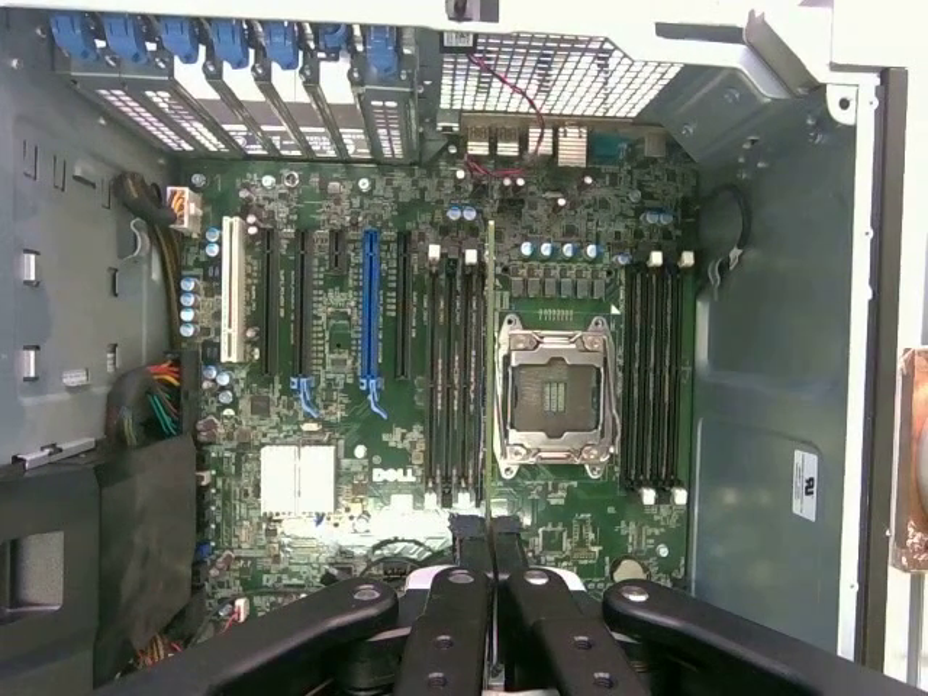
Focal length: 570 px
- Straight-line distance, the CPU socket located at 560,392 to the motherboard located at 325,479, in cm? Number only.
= 15.4
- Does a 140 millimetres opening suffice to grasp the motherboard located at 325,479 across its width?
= no
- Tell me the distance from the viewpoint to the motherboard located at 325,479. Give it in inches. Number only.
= 13.6
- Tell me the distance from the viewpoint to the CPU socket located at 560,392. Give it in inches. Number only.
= 14.1
